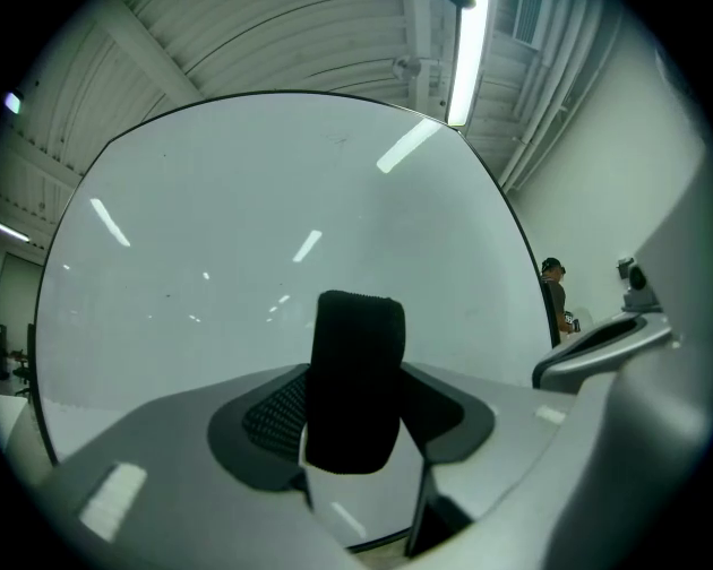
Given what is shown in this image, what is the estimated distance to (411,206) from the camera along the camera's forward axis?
0.215 m

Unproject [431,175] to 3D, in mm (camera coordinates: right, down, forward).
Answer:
(131, -190, 253)

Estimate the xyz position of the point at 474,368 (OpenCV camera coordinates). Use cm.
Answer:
(14.3, 10.1, 17.0)

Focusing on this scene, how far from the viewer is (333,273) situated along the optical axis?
0.529 feet

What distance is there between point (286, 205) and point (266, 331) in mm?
134

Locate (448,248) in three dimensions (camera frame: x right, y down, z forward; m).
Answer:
(0.123, -0.049, 0.210)

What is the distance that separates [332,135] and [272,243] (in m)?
0.224

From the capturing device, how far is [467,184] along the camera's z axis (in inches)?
11.13

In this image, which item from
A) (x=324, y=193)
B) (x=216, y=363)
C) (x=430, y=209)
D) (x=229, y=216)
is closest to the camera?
(x=216, y=363)

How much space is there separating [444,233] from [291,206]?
19.9 centimetres

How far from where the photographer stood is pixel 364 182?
20.7cm

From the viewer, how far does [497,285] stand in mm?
219

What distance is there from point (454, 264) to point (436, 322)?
0.086 meters

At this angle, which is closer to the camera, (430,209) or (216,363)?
(216,363)

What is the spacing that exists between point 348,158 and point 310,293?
8.04 inches

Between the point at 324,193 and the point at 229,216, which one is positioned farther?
the point at 324,193

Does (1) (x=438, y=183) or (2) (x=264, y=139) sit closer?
(2) (x=264, y=139)

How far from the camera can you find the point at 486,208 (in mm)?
275

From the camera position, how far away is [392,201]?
0.208 metres

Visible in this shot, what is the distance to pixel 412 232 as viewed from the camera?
0.201 m

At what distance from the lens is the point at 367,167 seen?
0.218 metres

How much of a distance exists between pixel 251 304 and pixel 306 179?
0.160 meters

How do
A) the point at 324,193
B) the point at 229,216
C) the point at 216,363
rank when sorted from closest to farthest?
the point at 216,363
the point at 229,216
the point at 324,193
